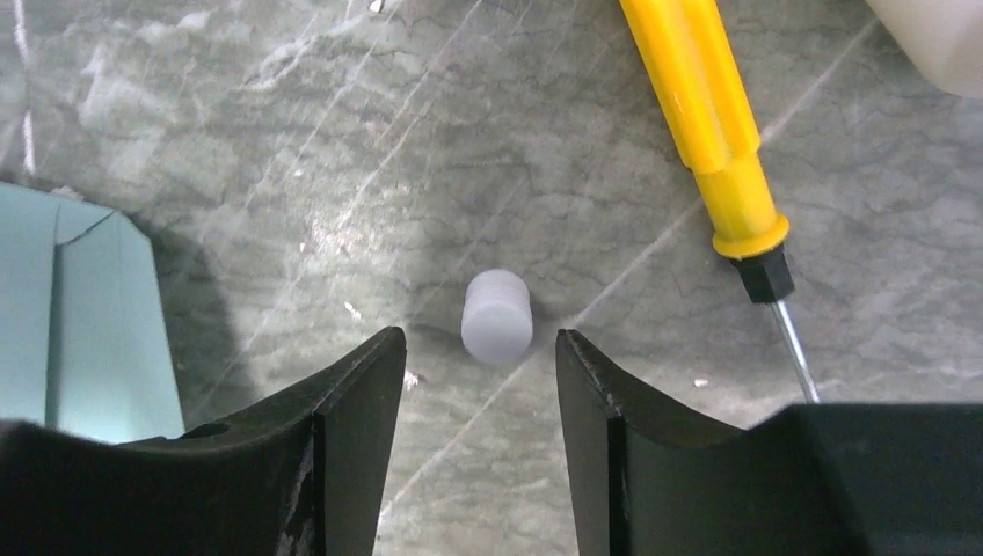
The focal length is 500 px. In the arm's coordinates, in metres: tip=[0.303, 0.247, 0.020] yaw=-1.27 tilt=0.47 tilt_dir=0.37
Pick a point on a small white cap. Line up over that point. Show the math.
Small white cap: pixel (496, 316)
Where the gripper would land: (481, 338)
Gap right in the image ≈ 0.006 m
Gap up in the image ≈ 0.012 m
Image right, in the arm's axes = (cos(yaw), sin(yaw)) = (cos(-1.27), sin(-1.27)) = (0.296, -0.955)
Image up, in the arm's axes = (-sin(yaw), cos(yaw)) = (0.955, 0.296)
Move = gap right * image right + gap up * image up = 0.006 * (0.296, -0.955) + 0.012 * (0.955, 0.296) = (0.013, -0.002) m
Target = tip + move = (0.303, 0.247) + (0.013, -0.002) = (0.316, 0.245) m
Distance to move = sqrt(0.013^2 + (-0.002)^2) = 0.013 m
Lined up to begin with (within 0.02 m)? 0.013 < 0.02, so yes
